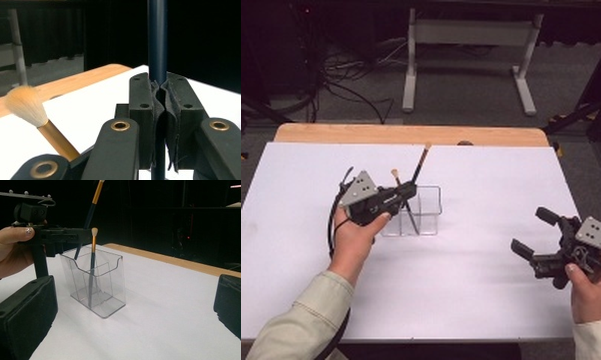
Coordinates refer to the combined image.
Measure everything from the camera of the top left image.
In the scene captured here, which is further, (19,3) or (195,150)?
(19,3)

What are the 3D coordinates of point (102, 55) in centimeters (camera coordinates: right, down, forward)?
(-10.6, -21.2, 139.2)

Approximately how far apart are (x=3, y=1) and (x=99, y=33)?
49.9cm

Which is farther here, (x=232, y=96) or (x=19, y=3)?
(x=19, y=3)

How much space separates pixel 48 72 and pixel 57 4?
104.3cm

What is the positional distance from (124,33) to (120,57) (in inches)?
5.49

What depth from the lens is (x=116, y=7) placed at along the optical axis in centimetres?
121.8

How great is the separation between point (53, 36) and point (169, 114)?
246.1 centimetres

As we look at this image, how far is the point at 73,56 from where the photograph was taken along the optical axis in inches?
104.30

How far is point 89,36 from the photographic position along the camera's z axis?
1437 mm

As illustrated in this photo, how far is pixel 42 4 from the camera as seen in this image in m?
1.239

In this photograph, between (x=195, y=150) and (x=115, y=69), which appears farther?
(x=115, y=69)

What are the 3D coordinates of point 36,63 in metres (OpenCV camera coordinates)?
(-0.847, -0.266, 2.350)

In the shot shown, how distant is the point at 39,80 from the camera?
6.775ft

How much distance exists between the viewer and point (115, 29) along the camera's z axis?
126.1 centimetres

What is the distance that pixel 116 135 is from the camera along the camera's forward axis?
0.070m

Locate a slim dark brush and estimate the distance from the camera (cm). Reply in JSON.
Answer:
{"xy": [157, 42], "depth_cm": 8.7}

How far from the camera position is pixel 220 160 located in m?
0.058
